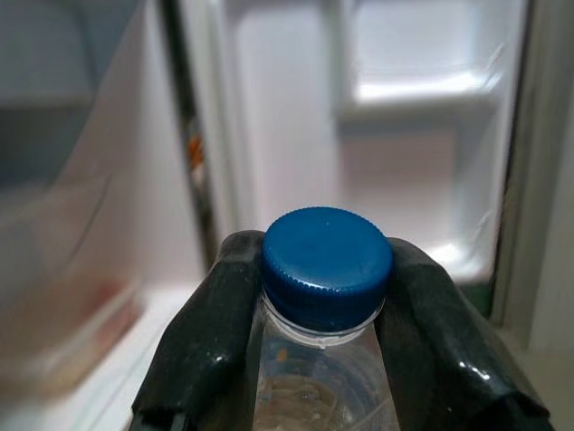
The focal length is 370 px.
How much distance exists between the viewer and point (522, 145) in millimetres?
417

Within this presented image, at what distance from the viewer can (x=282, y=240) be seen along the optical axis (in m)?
0.08

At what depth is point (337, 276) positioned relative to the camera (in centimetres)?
7.2

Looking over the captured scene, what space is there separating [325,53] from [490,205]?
0.863ft

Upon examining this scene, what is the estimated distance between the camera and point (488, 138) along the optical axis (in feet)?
1.39

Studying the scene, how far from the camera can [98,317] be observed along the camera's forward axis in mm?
409

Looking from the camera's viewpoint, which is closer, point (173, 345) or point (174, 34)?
point (173, 345)

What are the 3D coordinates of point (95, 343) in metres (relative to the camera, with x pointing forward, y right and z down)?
(0.401, -0.208, 0.139)

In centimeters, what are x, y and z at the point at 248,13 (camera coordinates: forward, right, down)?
(40.9, -4.3, -22.5)

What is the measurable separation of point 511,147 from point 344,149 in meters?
0.19

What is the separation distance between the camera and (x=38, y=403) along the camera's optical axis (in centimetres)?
36.3

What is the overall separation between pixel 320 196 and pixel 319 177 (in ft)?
0.09

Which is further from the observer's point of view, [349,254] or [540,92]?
[540,92]

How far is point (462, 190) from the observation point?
47.2cm

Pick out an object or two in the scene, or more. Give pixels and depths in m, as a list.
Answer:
- blue cap (327, 265): 0.074 m

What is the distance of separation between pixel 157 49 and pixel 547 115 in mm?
437

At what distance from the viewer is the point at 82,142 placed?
0.48m
